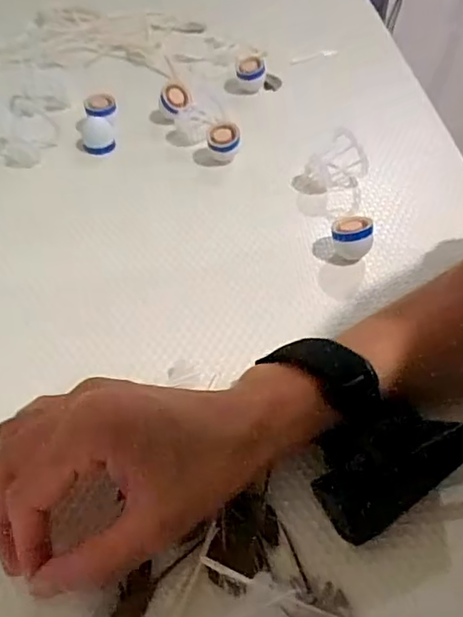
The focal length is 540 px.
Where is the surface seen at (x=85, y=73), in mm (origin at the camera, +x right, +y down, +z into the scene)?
(-145, -227, 551)

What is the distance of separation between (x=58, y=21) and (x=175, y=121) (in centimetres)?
25.8

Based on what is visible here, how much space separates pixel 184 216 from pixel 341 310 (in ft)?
0.567

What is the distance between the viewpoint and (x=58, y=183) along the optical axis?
455 millimetres

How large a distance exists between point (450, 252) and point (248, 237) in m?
0.154

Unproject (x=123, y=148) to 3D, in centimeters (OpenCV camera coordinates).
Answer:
(-9.3, -13.3, 47.2)

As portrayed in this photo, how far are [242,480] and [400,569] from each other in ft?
0.265

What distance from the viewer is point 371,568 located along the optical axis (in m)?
0.237

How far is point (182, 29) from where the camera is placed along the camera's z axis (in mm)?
626

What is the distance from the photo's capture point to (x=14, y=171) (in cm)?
44.8

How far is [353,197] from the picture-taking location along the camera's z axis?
43.0 cm

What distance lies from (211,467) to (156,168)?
11.58 inches

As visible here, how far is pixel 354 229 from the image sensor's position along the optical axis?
14.38 inches

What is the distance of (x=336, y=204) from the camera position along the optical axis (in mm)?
422

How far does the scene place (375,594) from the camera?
229 millimetres

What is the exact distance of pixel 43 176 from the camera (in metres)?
0.453

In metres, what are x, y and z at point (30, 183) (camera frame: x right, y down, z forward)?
(-0.166, -0.100, 0.450)

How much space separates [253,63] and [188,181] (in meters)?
0.141
